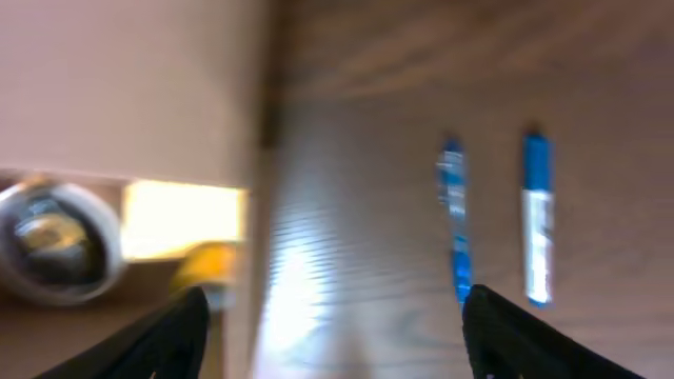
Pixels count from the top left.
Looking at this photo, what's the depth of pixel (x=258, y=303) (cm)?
27.8
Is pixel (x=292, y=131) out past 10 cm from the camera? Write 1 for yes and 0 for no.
1
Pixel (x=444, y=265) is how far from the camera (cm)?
27.2
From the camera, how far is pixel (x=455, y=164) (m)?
0.245
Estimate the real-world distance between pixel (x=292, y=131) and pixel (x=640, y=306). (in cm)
33.0
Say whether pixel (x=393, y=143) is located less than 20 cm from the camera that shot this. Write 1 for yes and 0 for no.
0
